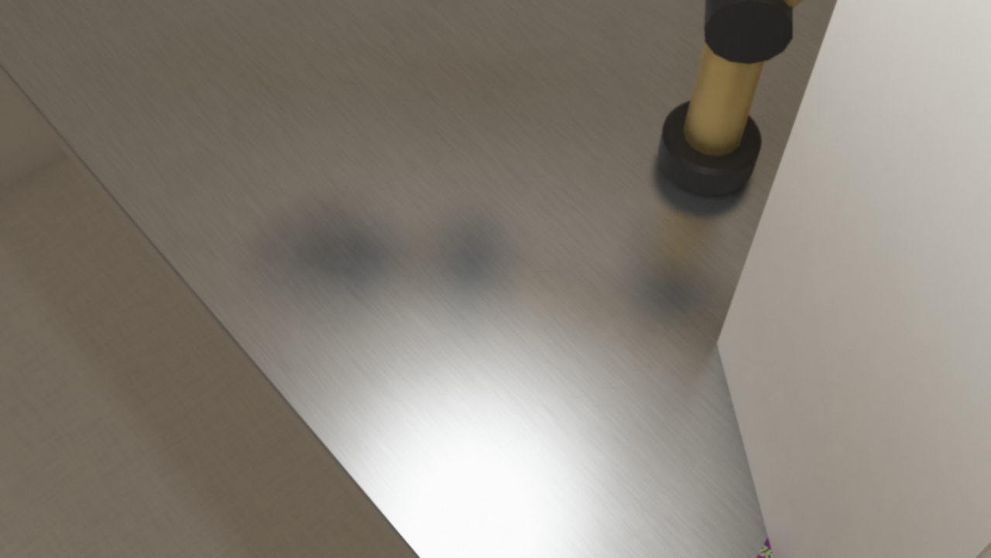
The camera sees the spot at pixel x=782, y=464 at a depth of 88.2cm.
Between the spot at pixel x=679, y=158 and the spot at pixel x=870, y=335, the nearer to the camera turns out to be the spot at pixel x=870, y=335.
From where the picture was taken, the spot at pixel x=132, y=116 is about 113.0cm away.
